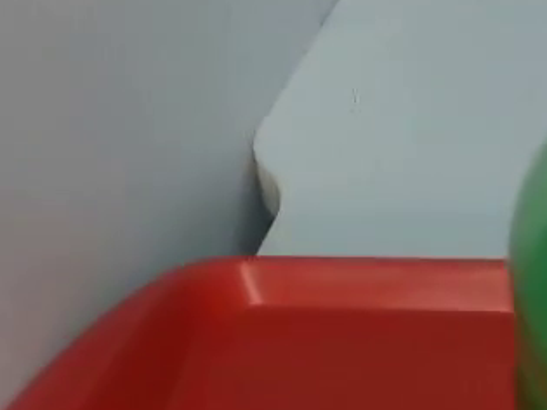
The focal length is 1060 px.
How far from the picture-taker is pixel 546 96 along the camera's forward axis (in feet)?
1.43

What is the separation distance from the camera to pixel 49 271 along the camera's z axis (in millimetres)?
303

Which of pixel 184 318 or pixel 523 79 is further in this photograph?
pixel 523 79

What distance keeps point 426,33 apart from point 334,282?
0.20m

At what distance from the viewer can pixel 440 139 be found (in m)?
0.42

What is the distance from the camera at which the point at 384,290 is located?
0.33 m

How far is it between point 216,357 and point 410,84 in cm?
18.5

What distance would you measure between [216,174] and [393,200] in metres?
0.07

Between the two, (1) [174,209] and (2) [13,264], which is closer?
(2) [13,264]

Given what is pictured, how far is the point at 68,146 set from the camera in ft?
1.02

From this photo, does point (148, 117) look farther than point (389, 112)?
No

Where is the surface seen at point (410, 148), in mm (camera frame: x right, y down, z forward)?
(54, -22, 419)

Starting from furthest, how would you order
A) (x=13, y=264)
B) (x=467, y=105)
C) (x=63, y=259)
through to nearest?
(x=467, y=105) > (x=63, y=259) > (x=13, y=264)

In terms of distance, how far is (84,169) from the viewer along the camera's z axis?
0.32 meters

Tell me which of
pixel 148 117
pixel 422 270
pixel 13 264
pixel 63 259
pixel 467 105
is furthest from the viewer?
pixel 467 105

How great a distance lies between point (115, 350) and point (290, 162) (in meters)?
0.14

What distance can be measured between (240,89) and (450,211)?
4.10 inches

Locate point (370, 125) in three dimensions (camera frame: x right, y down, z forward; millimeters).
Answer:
(40, -32, 437)

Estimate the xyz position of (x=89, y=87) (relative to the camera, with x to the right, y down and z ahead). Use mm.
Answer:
(-55, -35, 320)

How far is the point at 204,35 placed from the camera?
15.62 inches

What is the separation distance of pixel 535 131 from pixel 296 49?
0.411 ft

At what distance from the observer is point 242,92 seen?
0.43m

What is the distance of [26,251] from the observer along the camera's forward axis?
0.29m
